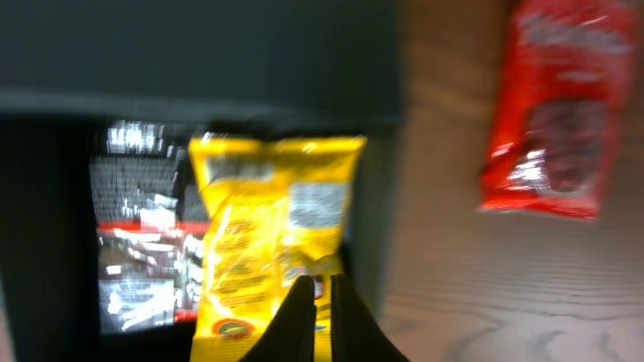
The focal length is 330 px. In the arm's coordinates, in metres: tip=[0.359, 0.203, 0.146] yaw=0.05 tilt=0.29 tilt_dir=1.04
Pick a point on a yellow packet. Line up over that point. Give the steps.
Yellow packet: at (243, 196)
Spot straight below the gripper: (290, 201)
Gap right in the image ≈ -0.029 m
Gap up in the image ≈ 0.003 m
Image right, in the arm's axes = (cos(yaw), sin(yaw)) = (cos(0.05), sin(0.05)) = (0.999, 0.050)
Image up, in the arm's axes = (-sin(yaw), cos(yaw)) = (-0.050, 0.999)
Move = gap right × image right + gap up × image up = -0.029 × (0.999, 0.050) + 0.003 × (-0.050, 0.999) = (-0.029, 0.002) m
Target = tip + move = (0.359, 0.203) + (-0.029, 0.002) = (0.330, 0.205) m
Length of the move = √((-0.029)² + 0.002²) = 0.029 m
Lined up before the move (within 0.02 m)? 0.029 ≥ 0.02, so no
